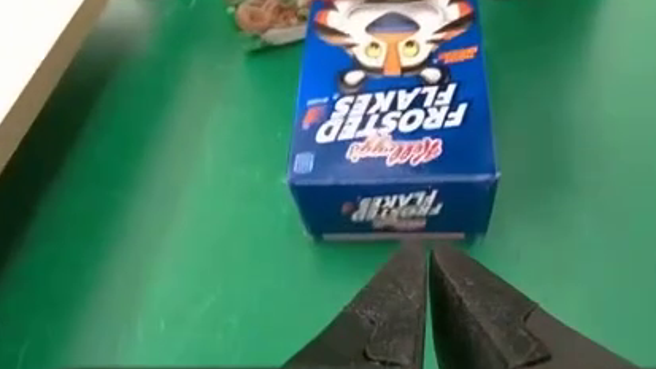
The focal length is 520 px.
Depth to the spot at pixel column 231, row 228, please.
0.215 meters
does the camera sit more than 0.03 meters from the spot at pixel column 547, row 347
yes
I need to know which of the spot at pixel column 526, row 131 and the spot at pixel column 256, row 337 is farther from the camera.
the spot at pixel column 526, row 131
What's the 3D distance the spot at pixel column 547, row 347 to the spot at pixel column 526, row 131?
0.175 meters
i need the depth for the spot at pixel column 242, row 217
0.217 meters
